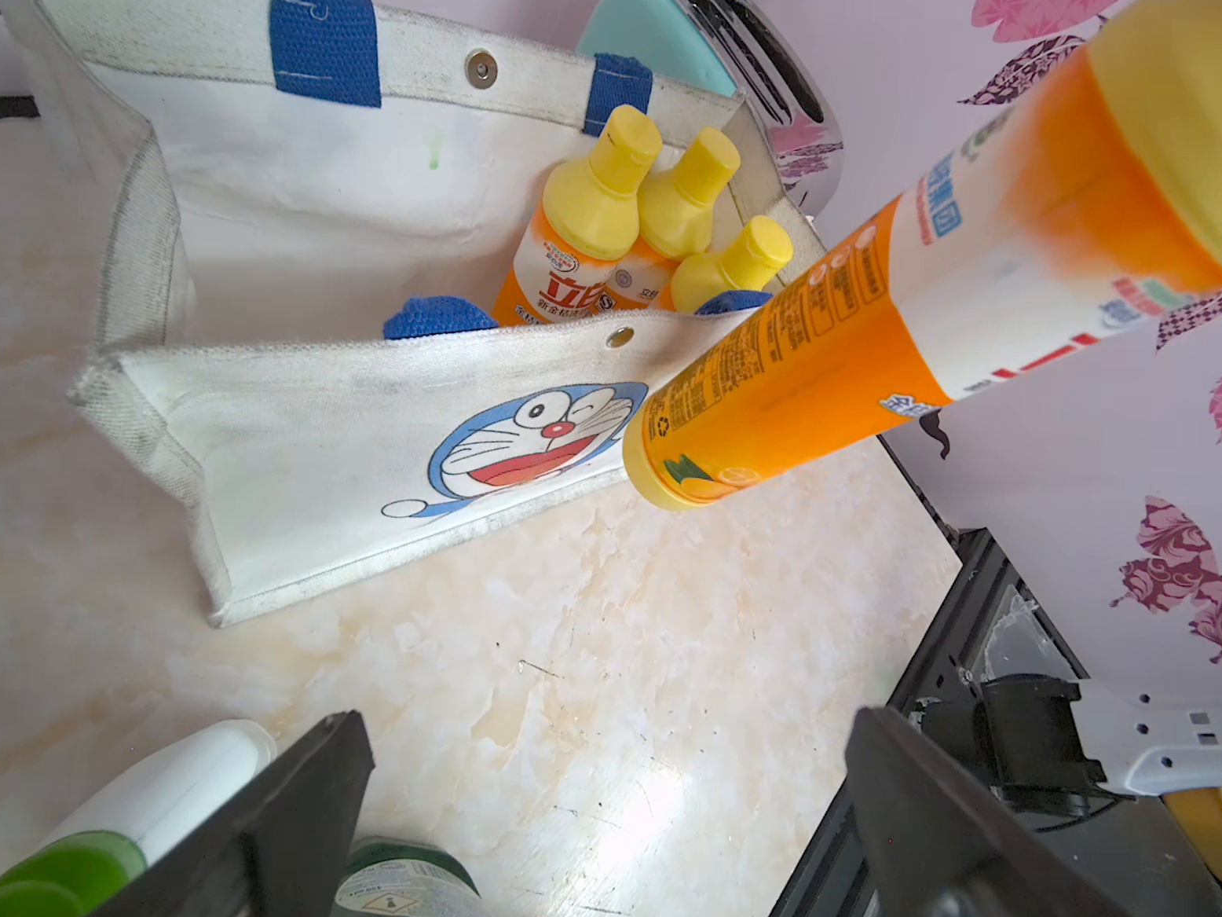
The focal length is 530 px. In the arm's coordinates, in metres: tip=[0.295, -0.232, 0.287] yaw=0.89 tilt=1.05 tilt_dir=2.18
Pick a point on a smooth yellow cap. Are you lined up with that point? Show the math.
Smooth yellow cap: pixel (627, 148)
Where the gripper would land if it went straight down: (400, 761)
Offset right in the image ≈ 0.028 m
Offset up in the image ≈ 0.227 m
Image right, in the arm's axes = (cos(yaw), sin(yaw)) = (cos(0.89), sin(0.89)) = (0.629, 0.777)
Image up, in the arm's axes = (-sin(yaw), cos(yaw)) = (-0.777, 0.629)
Move = offset right × image right + offset up × image up = 0.028 × (0.629, 0.777) + 0.227 × (-0.777, 0.629) = (-0.159, 0.165) m
Target = tip + move = (0.295, -0.232) + (-0.159, 0.165) = (0.136, -0.067) m
Length of the move = √((-0.159)² + 0.165²) = 0.229 m
Lined up (within 0.02 m)? 0.229 ≥ 0.02, so no
